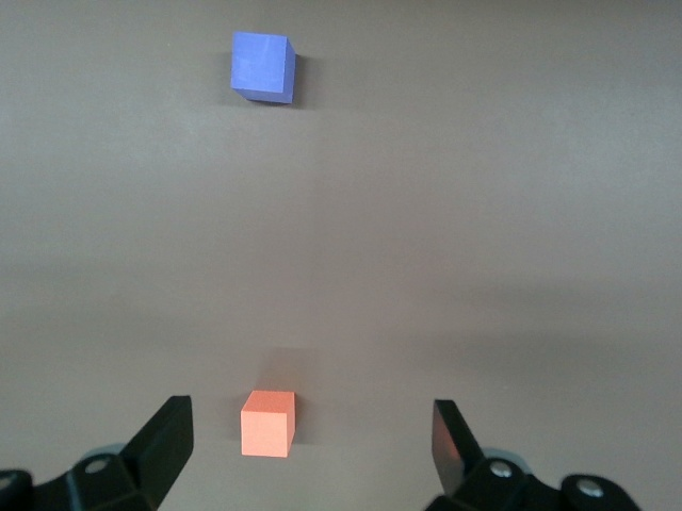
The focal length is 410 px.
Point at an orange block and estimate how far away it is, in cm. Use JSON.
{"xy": [269, 412], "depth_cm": 53.1}
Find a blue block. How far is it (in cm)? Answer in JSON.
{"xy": [263, 58], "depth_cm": 44.9}
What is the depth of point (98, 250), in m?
0.560
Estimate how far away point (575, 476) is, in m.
0.100
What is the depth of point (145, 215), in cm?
54.9
